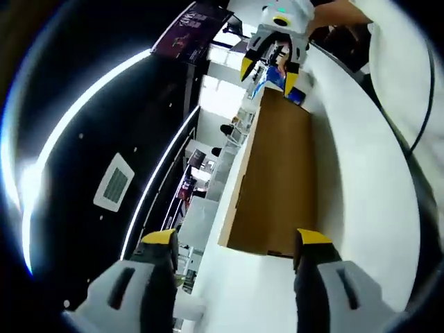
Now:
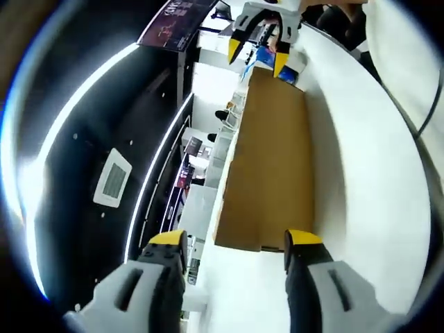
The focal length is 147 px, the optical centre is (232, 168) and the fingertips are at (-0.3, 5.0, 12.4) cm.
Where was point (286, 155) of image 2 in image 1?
[291, 170]
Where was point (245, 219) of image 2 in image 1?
[252, 223]
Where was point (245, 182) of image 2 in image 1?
[254, 192]
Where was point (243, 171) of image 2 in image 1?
[253, 182]
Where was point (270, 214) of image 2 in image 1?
[275, 219]
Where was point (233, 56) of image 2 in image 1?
[245, 74]
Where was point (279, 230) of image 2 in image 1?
[284, 235]
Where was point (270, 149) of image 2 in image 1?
[276, 164]
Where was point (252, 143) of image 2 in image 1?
[261, 157]
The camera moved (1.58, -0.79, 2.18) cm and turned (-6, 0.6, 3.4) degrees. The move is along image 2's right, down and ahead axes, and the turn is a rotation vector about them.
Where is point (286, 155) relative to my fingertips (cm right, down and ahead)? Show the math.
Match in image 1: (291, 170)
Lens distortion: small
Corrected for the turn = (291, 170) rotated by (6, -0.6, -3.4) degrees = (289, 151)
Parallax in y = 151 - 155 = -4 px, too small to triangulate
Depth by eye ≈ 17.6 cm
Right of the camera ≈ 6.9 cm
Down from the camera ≈ -1.6 cm
Offset = (right, down, depth) - fingertips = (6.9, -1.6, 17.6) - (-0.3, 5.0, 12.4) = (7.2, -6.6, 5.2) cm
Between the fingers? no
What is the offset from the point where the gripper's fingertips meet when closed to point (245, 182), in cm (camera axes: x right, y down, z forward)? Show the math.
Match in image 1: (254, 192)
Lens distortion: small
Corrected for the turn = (254, 192) rotated by (6, -0.6, -3.4) degrees = (253, 175)
Parallax in x = 253 - 245 = 8 px, too small to triangulate
Depth by eye ≈ 14.2 cm
Right of the camera = (x - centre x) · depth / focal length = (245 - 232) · 14.2 / 147 = 1.3 cm
Down from the camera = (y - centre y) · depth / focal length = (182 - 168) · 14.2 / 147 = 1.4 cm
Offset = (right, down, depth) - fingertips = (1.3, 1.4, 14.2) - (-0.3, 5.0, 12.4) = (1.6, -3.6, 1.8) cm
Between the fingers? no
